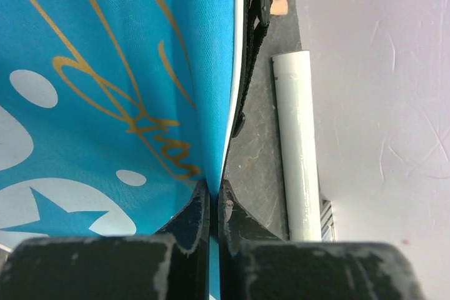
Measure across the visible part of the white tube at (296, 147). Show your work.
Physical size ~ 6.2 cm
Endpoints: (281, 149), (314, 145)
Apparent size = sqrt((314 - 281)**2 + (149 - 145)**2) = 33 px
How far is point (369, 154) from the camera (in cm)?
62.3
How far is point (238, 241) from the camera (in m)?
0.069
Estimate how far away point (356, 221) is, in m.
0.723
